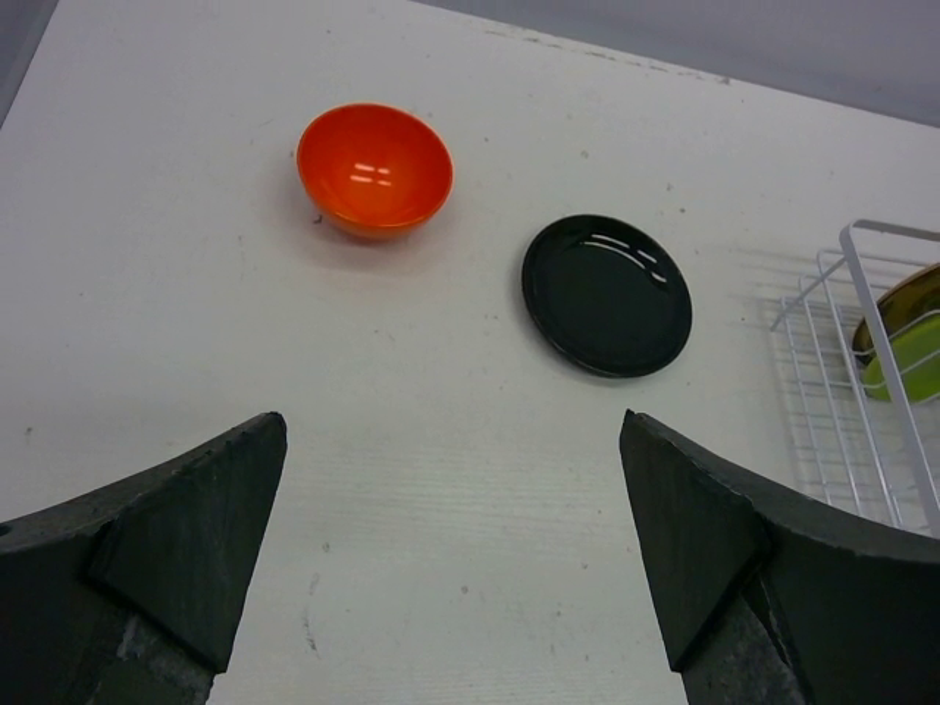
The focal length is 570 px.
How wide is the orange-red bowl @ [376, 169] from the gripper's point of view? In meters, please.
0.107 meters
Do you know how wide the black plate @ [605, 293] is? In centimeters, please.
14.8 centimeters
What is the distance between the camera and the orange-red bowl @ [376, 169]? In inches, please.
17.6 inches
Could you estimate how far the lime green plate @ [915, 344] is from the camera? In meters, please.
0.482 meters
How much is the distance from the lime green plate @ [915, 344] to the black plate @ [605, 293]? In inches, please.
10.6 inches
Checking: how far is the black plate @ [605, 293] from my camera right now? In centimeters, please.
47.5 centimeters
